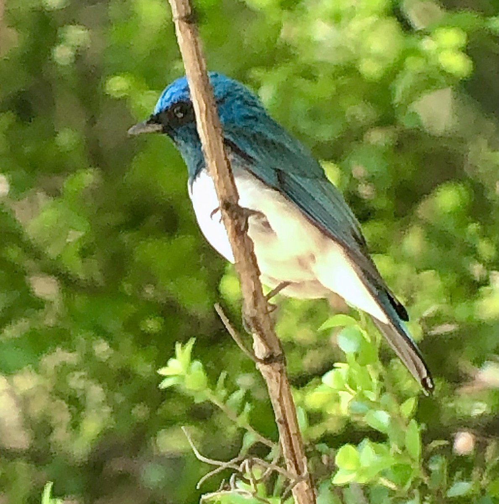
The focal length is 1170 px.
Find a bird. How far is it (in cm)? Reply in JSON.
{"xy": [282, 208], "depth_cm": 43.8}
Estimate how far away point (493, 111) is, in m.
0.563
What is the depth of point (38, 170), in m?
0.547
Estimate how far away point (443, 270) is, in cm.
52.8
